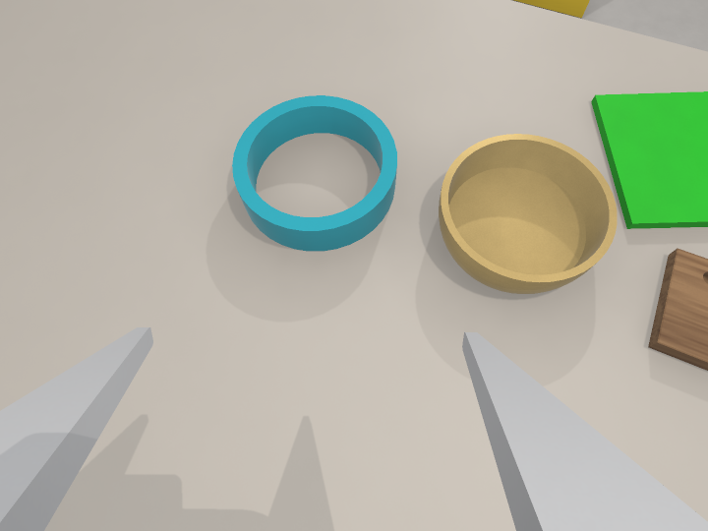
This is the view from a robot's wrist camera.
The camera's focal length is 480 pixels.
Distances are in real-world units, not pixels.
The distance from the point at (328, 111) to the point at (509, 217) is 4.8 in.
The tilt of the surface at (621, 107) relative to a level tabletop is 0 degrees.
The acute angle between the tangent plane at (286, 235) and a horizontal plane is 90 degrees.
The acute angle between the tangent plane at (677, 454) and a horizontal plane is 0 degrees.
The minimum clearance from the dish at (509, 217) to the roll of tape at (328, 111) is 1.0 in.
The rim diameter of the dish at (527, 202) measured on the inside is 3.2 in.
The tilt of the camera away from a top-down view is 25 degrees.
